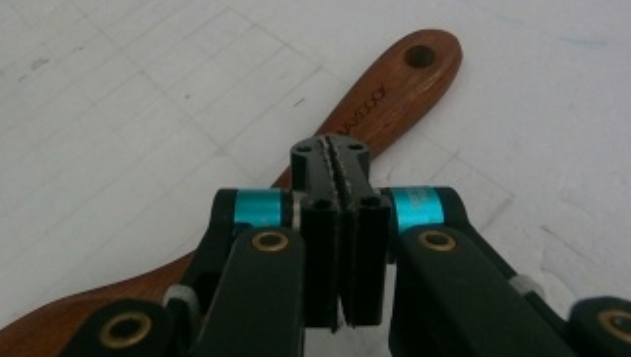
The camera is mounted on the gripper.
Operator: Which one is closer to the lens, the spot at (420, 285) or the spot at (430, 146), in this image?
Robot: The spot at (420, 285) is in front.
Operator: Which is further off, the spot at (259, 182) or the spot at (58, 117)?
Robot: That's the spot at (58, 117).
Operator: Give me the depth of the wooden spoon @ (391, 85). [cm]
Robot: Somewhere near 13.0cm.
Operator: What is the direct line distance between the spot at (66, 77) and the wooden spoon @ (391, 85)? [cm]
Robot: Around 13.9cm.
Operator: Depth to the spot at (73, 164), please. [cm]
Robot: 15.0cm from the camera.
